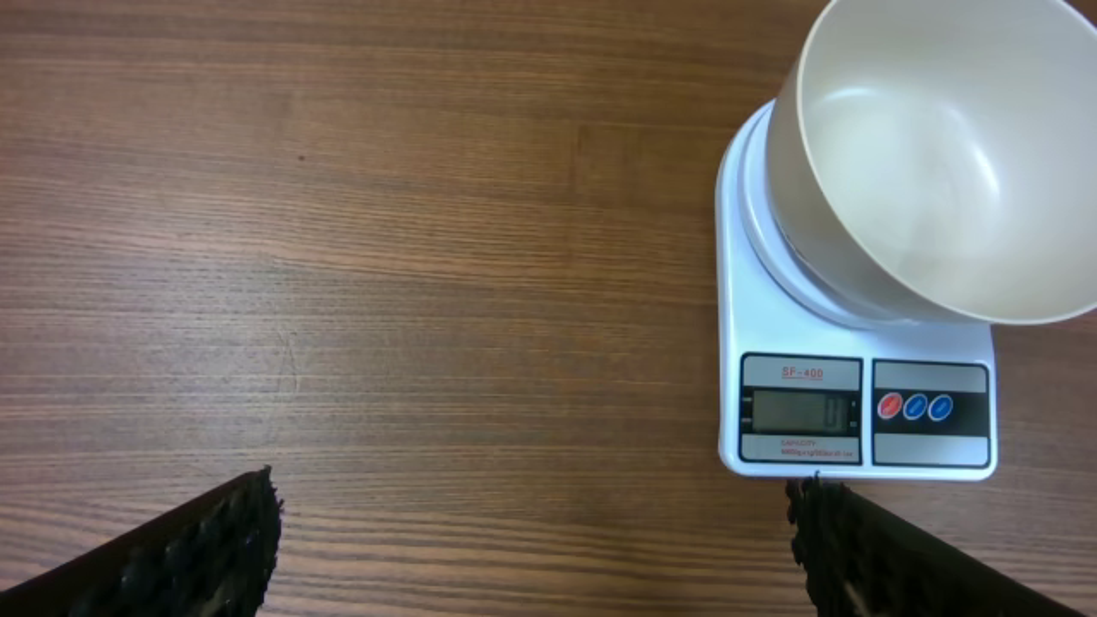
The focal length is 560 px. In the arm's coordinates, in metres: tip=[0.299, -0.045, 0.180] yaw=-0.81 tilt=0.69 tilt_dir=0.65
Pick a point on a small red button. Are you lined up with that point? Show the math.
Small red button: at (888, 405)
Where the gripper would land if it went straight down: (511, 462)
Gap right in the picture ≈ 0.196 m
Gap up in the picture ≈ 0.030 m
Picture right, in the arm's axes = (cos(yaw), sin(yaw)) = (cos(-0.81), sin(-0.81)) = (0.689, -0.724)
Picture up, in the arm's axes = (-sin(yaw), cos(yaw)) = (0.724, 0.689)
Move = gap right · picture right + gap up · picture up = 0.196 · (0.689, -0.724) + 0.030 · (0.724, 0.689) = (0.157, -0.121) m
Goal = tip + move = (0.299, -0.045) + (0.157, -0.121) = (0.456, -0.166) m
Length of the move = √(0.157² + (-0.121)²) = 0.198 m
Lined up (within 0.02 m)? 0.198 ≥ 0.02, so no
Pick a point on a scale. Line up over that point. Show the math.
Scale: at (859, 386)
Where the gripper would land if it went straight down: (511, 462)
Gap right in the picture ≈ 0.179 m
Gap up in the picture ≈ 0.040 m
Picture right, in the arm's axes = (cos(yaw), sin(yaw)) = (cos(-0.81), sin(-0.81)) = (0.689, -0.724)
Picture up, in the arm's axes = (-sin(yaw), cos(yaw)) = (0.724, 0.689)
Move = gap right · picture right + gap up · picture up = 0.179 · (0.689, -0.724) + 0.040 · (0.724, 0.689) = (0.152, -0.102) m
Goal = tip + move = (0.299, -0.045) + (0.152, -0.102) = (0.451, -0.147) m
Length of the move = √(0.152² + (-0.102)²) = 0.183 m
Lined up before the move (within 0.02 m)? 0.183 ≥ 0.02, so no
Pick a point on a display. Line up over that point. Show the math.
Display: at (791, 412)
Where the gripper would land if it went straight down: (511, 462)
Gap right in the picture ≈ 0.141 m
Gap up in the picture ≈ 0.026 m
Picture right, in the arm's axes = (cos(yaw), sin(yaw)) = (cos(-0.81), sin(-0.81)) = (0.689, -0.724)
Picture up, in the arm's axes = (-sin(yaw), cos(yaw)) = (0.724, 0.689)
Move = gap right · picture right + gap up · picture up = 0.141 · (0.689, -0.724) + 0.026 · (0.724, 0.689) = (0.116, -0.084) m
Goal = tip + move = (0.299, -0.045) + (0.116, -0.084) = (0.415, -0.129) m
Length of the move = √(0.116² + (-0.084)²) = 0.143 m
Lined up before the move (within 0.02 m)? 0.143 ≥ 0.02, so no
